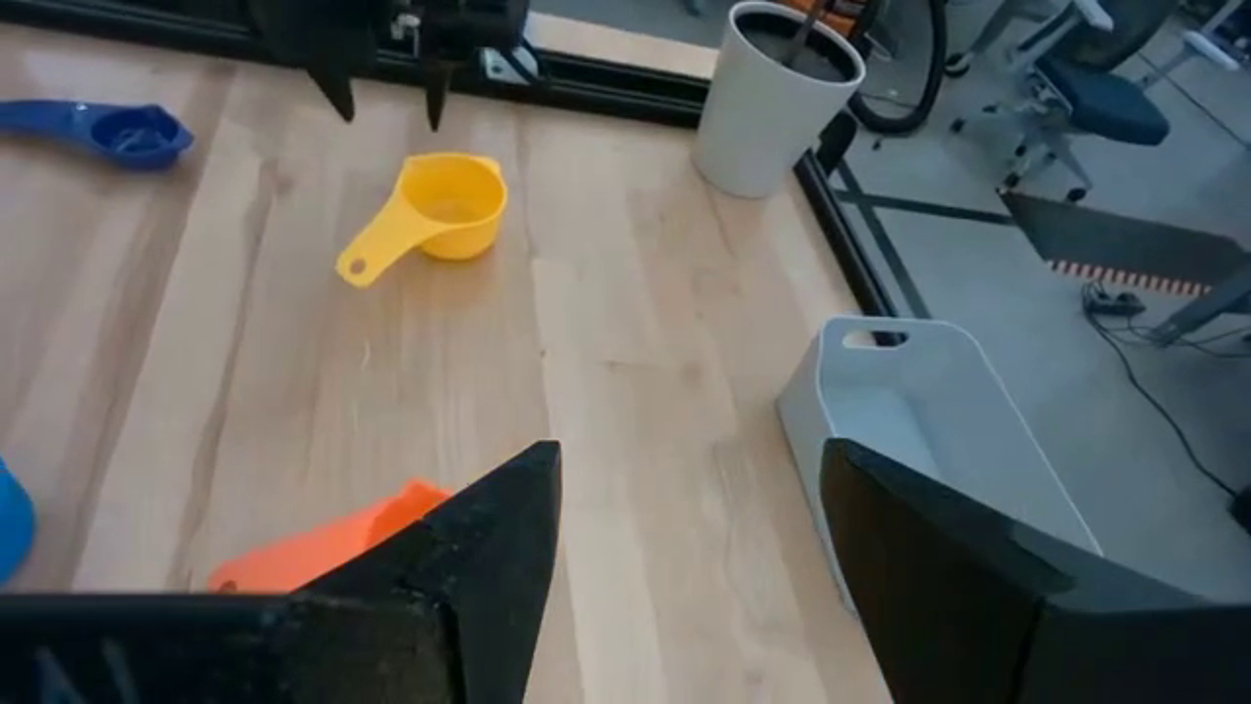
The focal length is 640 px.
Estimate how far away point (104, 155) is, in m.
0.415
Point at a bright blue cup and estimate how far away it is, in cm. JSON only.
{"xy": [14, 501], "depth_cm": 27.6}
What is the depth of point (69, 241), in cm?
38.9
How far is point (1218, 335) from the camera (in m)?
2.467
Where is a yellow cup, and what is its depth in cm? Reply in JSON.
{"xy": [450, 198], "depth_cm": 48.0}
